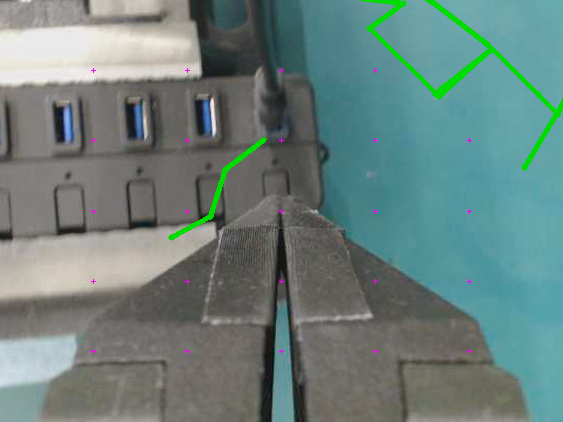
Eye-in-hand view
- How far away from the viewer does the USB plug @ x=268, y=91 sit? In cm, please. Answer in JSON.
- {"answer_cm": 17.3}
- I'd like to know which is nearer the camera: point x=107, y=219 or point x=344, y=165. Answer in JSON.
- {"answer": "point x=107, y=219"}
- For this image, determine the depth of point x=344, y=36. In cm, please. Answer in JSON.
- {"answer_cm": 27.5}
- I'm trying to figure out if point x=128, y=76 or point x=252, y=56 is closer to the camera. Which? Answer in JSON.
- {"answer": "point x=128, y=76"}
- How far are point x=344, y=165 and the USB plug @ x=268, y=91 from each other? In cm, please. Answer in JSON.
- {"answer_cm": 10.1}
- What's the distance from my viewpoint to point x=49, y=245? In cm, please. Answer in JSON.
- {"answer_cm": 19.5}
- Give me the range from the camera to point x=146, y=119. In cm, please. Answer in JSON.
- {"answer_cm": 20.2}
